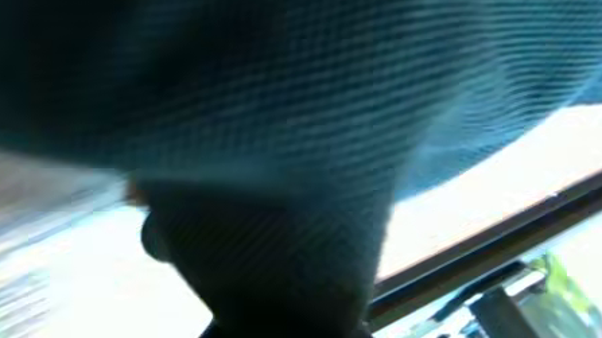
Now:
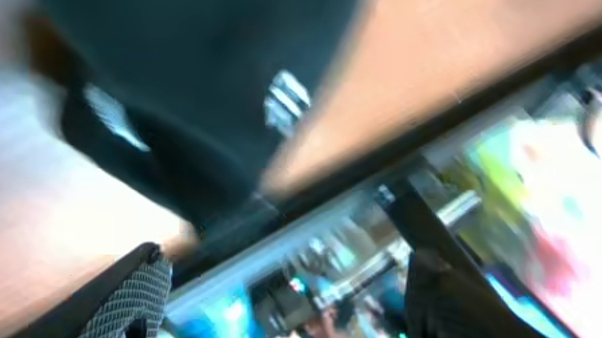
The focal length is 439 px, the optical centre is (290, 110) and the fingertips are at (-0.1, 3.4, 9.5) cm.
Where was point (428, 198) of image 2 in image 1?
[519, 301]
